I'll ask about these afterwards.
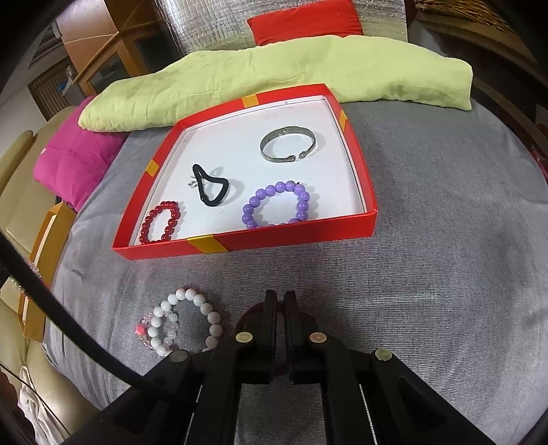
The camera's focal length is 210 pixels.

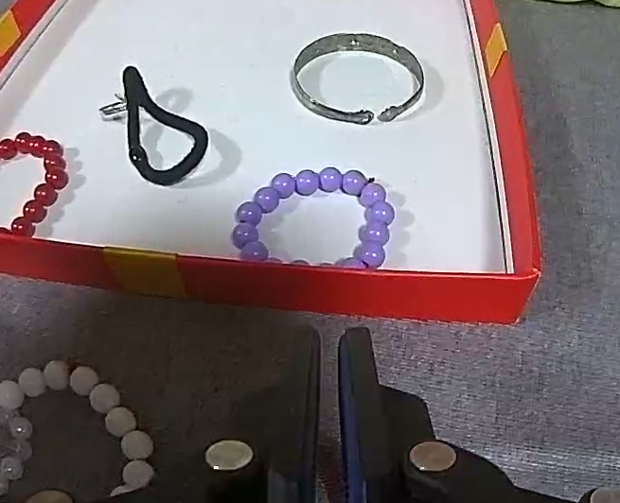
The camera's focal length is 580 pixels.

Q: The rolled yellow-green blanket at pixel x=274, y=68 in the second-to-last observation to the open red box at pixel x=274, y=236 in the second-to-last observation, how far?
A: 31.2 centimetres
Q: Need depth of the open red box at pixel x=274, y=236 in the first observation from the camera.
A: 15.1 centimetres
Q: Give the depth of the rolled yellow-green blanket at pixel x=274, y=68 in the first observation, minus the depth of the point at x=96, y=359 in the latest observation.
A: 8.0 centimetres
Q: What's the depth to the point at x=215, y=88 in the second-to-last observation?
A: 28.4 centimetres
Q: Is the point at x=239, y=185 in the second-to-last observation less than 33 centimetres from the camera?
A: yes
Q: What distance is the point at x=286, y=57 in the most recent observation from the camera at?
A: 28.5 centimetres
